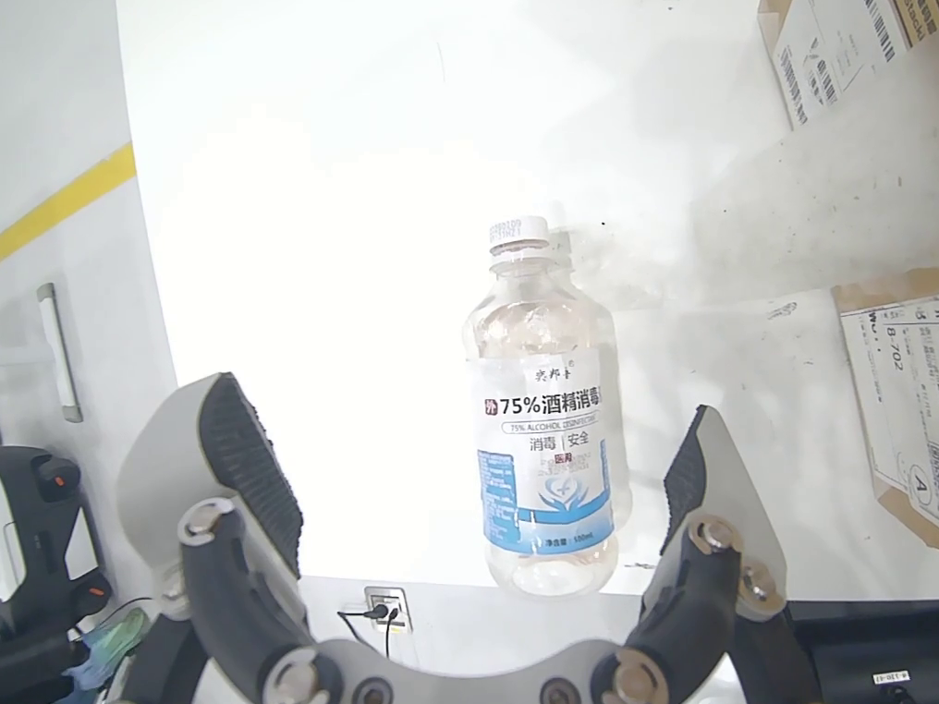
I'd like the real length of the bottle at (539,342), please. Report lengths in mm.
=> 174 millimetres
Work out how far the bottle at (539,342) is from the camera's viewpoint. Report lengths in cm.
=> 19.1 centimetres
